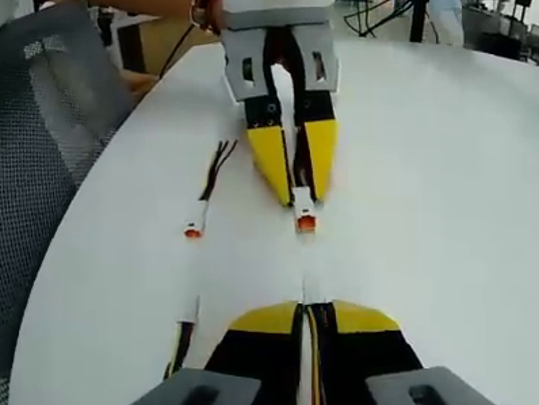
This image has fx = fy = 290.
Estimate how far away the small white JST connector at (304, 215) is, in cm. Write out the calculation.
Physical size ≈ 2.6 cm
Edges: (303, 187), (306, 231)
Apparent size = √((306 - 303)² + (231 - 187)²) = 44 px
Depth = focal length × physical size / apparent size = 290 × 2.6 / 44 = 17.1 cm
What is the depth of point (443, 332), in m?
0.111
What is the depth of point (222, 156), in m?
0.216
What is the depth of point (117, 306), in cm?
11.4
